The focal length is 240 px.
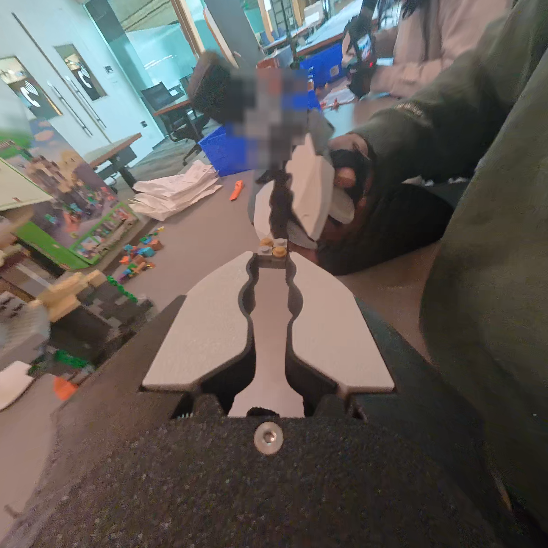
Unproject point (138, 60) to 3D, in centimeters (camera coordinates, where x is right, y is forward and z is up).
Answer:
(-269.8, 474.8, 423.1)

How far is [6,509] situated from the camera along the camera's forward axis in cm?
22.6

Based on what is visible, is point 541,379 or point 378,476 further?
point 541,379

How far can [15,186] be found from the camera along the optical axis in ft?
1.221

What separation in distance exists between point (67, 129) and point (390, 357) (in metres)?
5.921

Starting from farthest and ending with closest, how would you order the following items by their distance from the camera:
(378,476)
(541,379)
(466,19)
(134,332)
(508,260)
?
(466,19) > (134,332) > (508,260) > (541,379) > (378,476)

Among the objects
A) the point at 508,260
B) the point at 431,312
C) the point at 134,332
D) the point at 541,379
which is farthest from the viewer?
the point at 134,332

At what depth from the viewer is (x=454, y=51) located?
0.567 metres

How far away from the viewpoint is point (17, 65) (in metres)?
3.550

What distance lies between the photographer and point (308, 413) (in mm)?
198

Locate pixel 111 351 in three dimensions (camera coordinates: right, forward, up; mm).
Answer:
(-219, 322, -105)

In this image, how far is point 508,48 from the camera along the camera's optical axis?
0.224 m

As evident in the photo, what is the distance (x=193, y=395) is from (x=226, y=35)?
1.170 meters

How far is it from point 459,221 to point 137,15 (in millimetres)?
6896

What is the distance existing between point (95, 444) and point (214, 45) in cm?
629.7

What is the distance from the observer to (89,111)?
4.342 meters

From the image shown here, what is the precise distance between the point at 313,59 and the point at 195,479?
1.417m

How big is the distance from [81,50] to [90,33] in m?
0.439

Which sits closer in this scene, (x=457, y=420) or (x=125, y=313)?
(x=457, y=420)

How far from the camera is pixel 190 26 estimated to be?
4149 millimetres

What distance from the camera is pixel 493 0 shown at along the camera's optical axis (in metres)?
0.500

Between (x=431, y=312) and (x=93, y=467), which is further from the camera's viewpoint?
(x=431, y=312)

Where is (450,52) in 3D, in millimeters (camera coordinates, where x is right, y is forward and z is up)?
(423, 574, 530)
